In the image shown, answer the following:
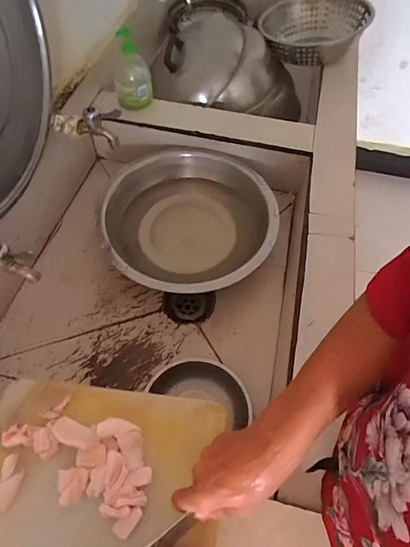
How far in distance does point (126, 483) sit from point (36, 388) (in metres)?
0.18

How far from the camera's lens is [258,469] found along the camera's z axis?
345mm

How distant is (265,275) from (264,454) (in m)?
0.53

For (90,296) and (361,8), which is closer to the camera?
(90,296)

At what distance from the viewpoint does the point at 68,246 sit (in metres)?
0.85

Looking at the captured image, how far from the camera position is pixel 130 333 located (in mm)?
743

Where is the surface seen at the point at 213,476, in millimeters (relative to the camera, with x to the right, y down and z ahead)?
(8, 192, 353)

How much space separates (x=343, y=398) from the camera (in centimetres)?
32.6

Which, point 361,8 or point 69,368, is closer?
point 69,368

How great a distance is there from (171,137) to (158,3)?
589 millimetres

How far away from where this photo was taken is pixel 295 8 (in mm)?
1157

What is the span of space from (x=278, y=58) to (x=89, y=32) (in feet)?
1.66

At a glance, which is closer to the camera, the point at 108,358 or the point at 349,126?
the point at 108,358

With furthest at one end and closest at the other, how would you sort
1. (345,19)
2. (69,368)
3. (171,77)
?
1. (345,19)
2. (171,77)
3. (69,368)

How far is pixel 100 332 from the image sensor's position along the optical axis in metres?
0.74

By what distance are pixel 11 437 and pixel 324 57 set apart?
113.5 centimetres

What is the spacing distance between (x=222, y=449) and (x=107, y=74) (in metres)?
0.90

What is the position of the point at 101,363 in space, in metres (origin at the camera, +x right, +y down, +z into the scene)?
(-0.196, 0.170, 0.705)

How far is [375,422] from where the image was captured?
26.3cm

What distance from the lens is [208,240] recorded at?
2.920 feet

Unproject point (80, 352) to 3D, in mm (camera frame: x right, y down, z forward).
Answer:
(-239, 151, 718)

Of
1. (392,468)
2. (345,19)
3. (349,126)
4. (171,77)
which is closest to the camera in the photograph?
(392,468)

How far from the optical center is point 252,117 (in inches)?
35.40
